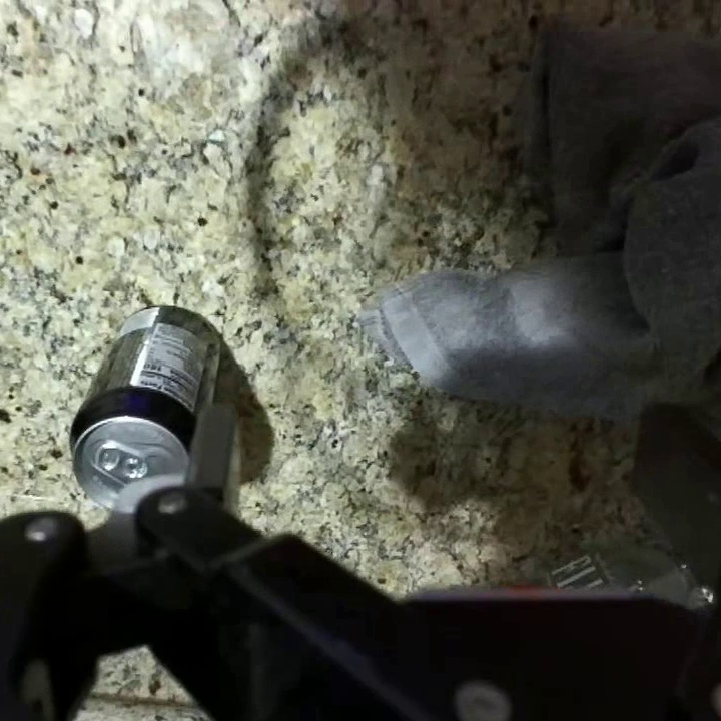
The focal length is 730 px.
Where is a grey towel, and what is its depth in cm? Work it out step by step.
Location: (698, 306)
Edge pixels: (616, 416), (700, 42)
Size in the image = √((700 − 616)² + (416 − 42)²) = 383 px
Actual size ≈ 18.4 cm
Distance from the camera = focal length × actual size ÷ size in the image = 730 × 18.4 ÷ 383 = 35.1 cm
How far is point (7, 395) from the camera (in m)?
0.458
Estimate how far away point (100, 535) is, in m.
0.114
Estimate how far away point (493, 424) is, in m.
0.475
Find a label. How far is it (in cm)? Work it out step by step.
Location: (168, 364)
Edge pixels: (141, 352), (201, 375)
Size in the image = √((201 − 141)² + (375 − 352)²) = 64 px
Actual size ≈ 3.2 cm
Distance from the camera = focal length × actual size ÷ size in the image = 730 × 3.2 ÷ 64 = 36.5 cm
